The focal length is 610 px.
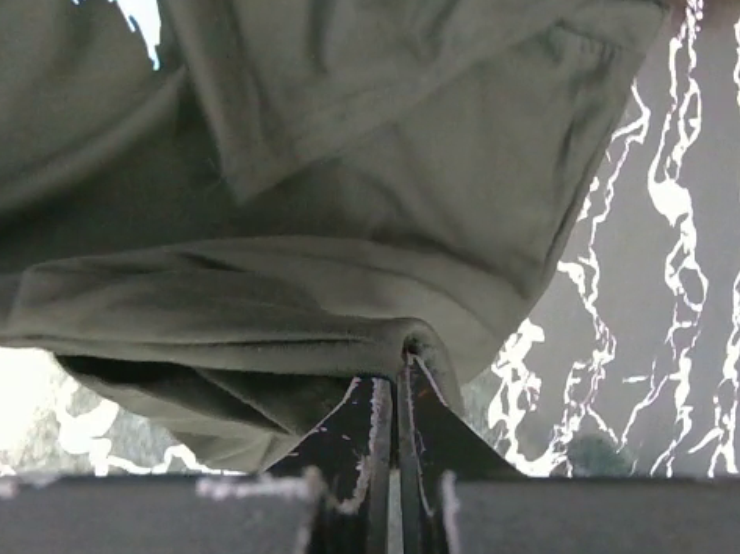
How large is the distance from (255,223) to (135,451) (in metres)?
0.10

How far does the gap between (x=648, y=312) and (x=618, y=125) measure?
97 millimetres

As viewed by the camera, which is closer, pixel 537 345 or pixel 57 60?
pixel 57 60

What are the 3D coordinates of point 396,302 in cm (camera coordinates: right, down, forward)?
(1.0, 1.0, 23.2)

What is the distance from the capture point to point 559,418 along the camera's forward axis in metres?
0.30

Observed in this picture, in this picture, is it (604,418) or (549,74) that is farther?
(604,418)

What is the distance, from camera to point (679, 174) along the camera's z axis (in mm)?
271

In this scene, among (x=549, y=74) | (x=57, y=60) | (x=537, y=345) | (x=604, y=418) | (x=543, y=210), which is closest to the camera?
(x=57, y=60)

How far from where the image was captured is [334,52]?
0.20m

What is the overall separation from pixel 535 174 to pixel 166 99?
14.0 centimetres

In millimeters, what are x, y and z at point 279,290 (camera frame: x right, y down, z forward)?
(-31, 5, 211)

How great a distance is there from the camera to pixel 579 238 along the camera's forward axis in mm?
267

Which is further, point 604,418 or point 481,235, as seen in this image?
point 604,418

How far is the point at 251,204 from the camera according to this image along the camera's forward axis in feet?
0.71

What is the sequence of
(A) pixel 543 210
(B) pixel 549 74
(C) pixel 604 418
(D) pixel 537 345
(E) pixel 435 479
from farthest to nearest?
1. (C) pixel 604 418
2. (D) pixel 537 345
3. (A) pixel 543 210
4. (B) pixel 549 74
5. (E) pixel 435 479

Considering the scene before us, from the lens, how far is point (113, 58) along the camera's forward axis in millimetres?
191

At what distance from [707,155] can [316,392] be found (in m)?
0.22

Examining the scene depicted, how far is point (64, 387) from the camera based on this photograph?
223 millimetres

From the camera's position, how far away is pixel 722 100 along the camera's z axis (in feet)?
0.86

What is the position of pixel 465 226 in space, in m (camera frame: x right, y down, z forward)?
(0.038, -0.020, 0.242)

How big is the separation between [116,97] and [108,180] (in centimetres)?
2.6

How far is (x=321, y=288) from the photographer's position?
22.0 cm

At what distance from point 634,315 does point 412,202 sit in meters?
0.14
